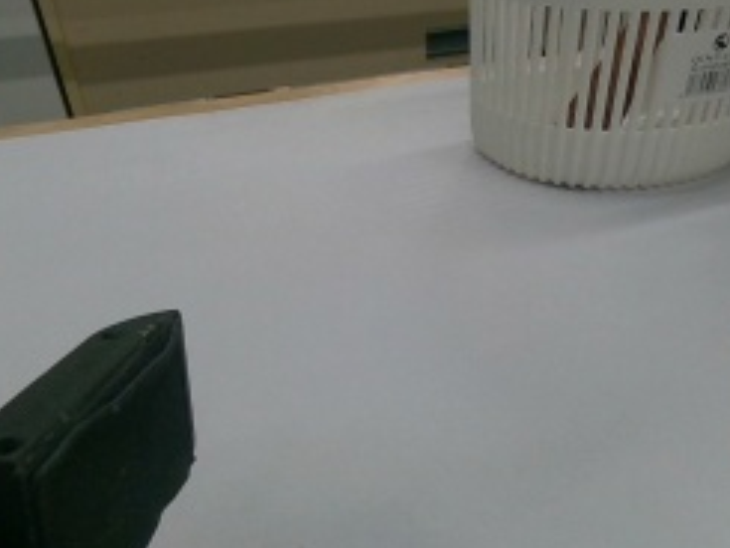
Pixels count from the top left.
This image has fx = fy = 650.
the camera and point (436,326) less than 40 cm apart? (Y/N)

Y

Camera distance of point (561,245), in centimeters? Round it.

27 cm

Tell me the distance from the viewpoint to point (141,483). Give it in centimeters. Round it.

8 cm

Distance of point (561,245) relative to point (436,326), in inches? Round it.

3 in

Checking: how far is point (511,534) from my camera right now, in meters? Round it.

0.15 m

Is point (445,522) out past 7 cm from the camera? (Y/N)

Y

